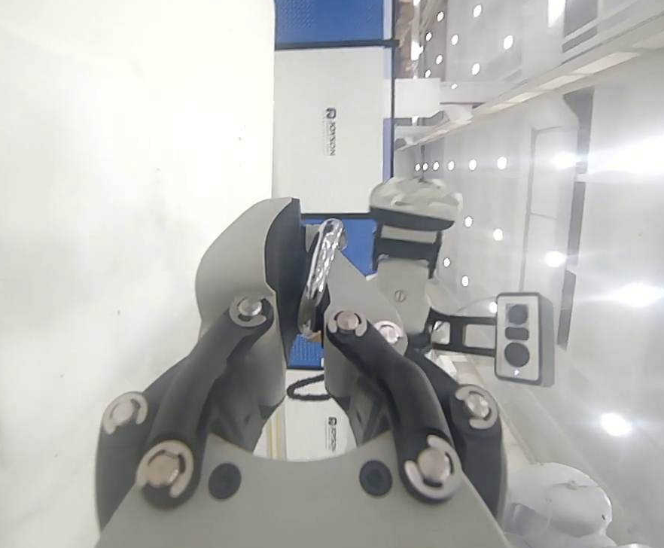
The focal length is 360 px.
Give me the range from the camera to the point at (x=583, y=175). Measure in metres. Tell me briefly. Close to 3.99 meters.
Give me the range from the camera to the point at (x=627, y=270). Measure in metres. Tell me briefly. Close to 3.53 meters.
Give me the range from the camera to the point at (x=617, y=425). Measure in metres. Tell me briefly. Close to 3.69 meters.
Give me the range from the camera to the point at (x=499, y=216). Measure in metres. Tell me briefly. Close to 5.68 meters.
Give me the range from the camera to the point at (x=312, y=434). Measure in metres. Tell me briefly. Close to 4.04 meters.
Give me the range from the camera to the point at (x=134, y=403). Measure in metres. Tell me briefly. Close to 0.08 meters.
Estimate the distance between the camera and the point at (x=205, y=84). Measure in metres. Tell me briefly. Close to 0.35 meters.
